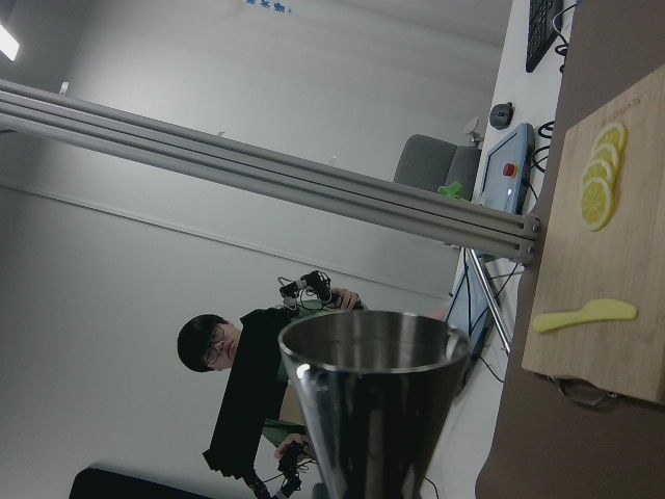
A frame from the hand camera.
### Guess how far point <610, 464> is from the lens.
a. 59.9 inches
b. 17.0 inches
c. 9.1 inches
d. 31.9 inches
b.

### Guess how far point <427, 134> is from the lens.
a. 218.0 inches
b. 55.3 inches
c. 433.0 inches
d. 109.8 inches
d.

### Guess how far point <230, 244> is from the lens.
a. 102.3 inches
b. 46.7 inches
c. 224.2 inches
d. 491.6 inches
a.

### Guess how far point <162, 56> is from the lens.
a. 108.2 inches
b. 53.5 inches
a.

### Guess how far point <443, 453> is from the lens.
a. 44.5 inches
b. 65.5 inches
a.

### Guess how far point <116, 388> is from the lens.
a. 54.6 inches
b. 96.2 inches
b.

